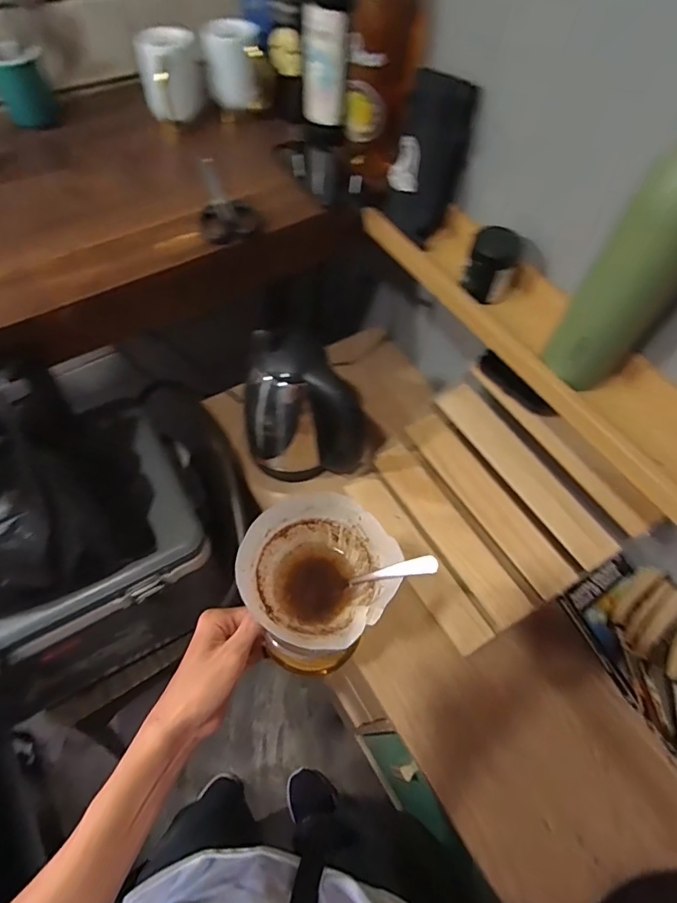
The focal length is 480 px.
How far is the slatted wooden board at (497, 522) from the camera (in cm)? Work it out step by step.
Opposite edges: (346, 367), (522, 617)
Physical span: about 43.7 cm
Apparent span = sqrt((522 - 346)^2 + (617 - 367)^2) = 306 px
Distance from the camera = focal length * physical span / apparent span = 480 * 43.7 / 306 = 68.5 cm
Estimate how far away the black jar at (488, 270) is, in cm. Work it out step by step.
Opposite edges: (505, 227), (479, 303)
Physical span: about 9.6 cm
Apparent span = sqrt((505 - 479)^2 + (303 - 227)^2) = 80 px
Distance from the camera = focal length * physical span / apparent span = 480 * 9.6 / 80 = 57.6 cm
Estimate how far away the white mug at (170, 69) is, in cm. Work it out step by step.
Opposite edges: (162, 25), (180, 124)
Physical span: about 13.9 cm
Apparent span = sqrt((180 - 162)^2 + (124 - 25)^2) = 101 px
Distance from the camera = focal length * physical span / apparent span = 480 * 13.9 / 101 = 66.1 cm
